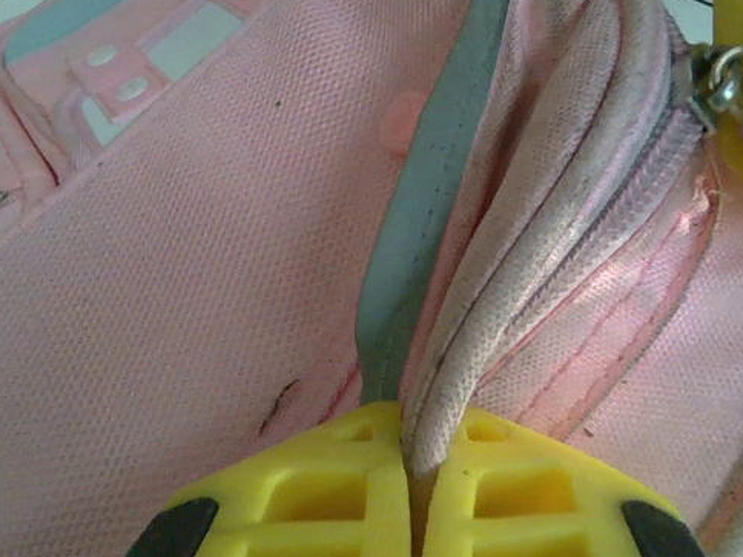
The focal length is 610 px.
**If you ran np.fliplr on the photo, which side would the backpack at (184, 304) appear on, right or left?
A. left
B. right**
B. right

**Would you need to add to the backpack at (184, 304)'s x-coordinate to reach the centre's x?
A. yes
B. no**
A. yes

